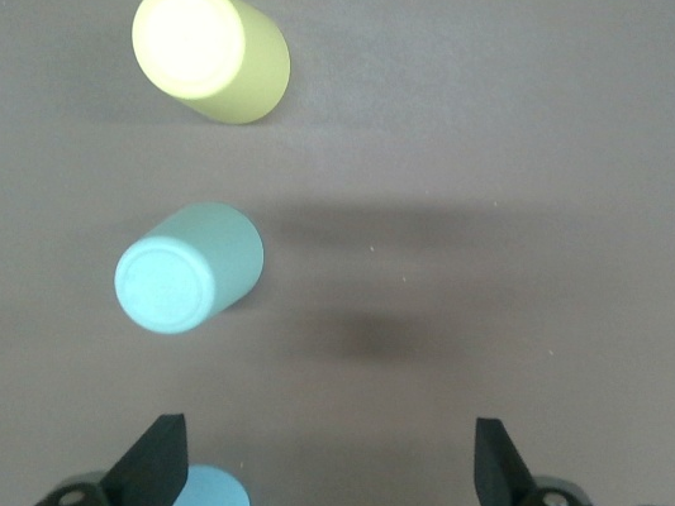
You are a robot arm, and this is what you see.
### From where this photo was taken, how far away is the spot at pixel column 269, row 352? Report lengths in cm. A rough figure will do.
About 37cm from the camera.

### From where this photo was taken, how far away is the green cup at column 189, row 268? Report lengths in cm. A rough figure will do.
About 27cm from the camera.

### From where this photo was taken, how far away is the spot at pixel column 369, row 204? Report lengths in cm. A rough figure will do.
About 34cm from the camera.

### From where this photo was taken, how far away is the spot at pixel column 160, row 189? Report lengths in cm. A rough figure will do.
About 35cm from the camera.

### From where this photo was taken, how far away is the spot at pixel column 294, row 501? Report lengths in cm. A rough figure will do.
About 39cm from the camera.

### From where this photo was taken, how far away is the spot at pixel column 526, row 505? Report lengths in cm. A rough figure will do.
About 10cm from the camera.

